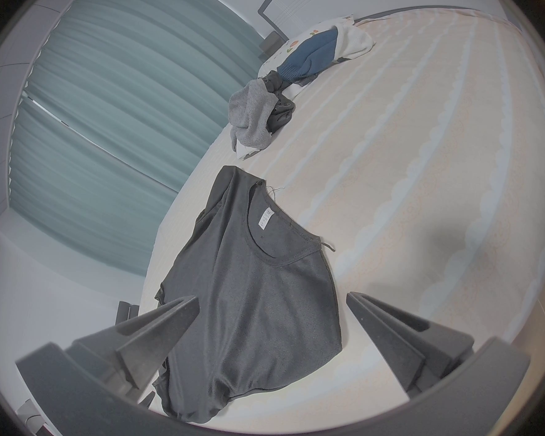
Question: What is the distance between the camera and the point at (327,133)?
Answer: 232 millimetres, roughly.

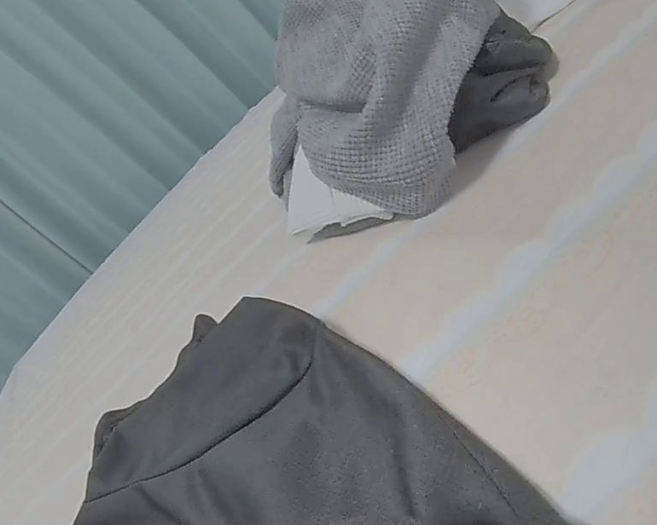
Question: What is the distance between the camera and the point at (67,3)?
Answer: 1101 millimetres, roughly.

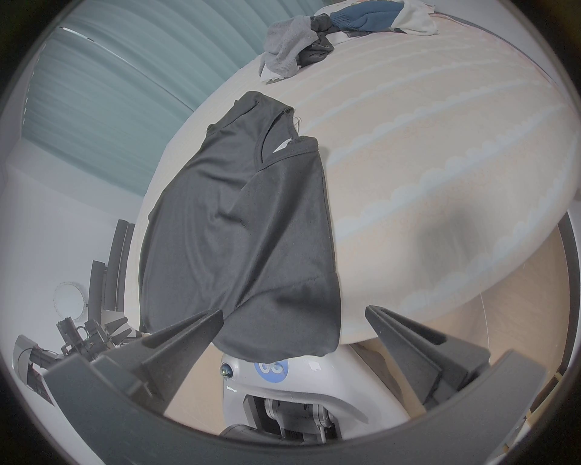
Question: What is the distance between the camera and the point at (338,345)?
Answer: 108 millimetres, roughly.

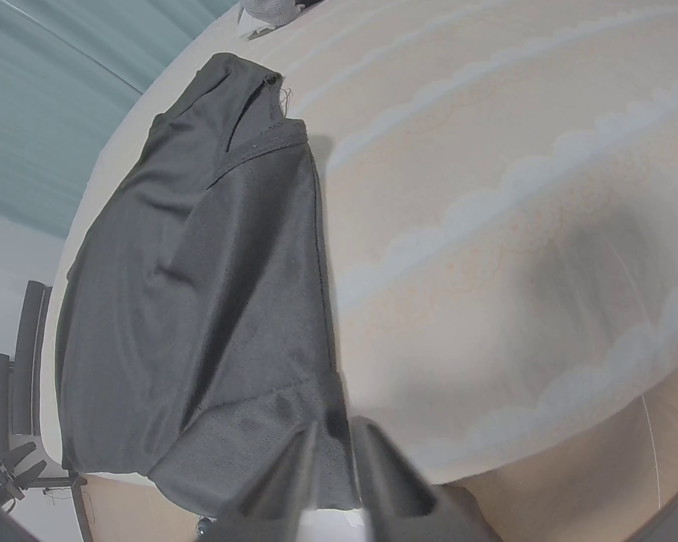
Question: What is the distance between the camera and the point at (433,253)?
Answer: 99 millimetres, roughly.

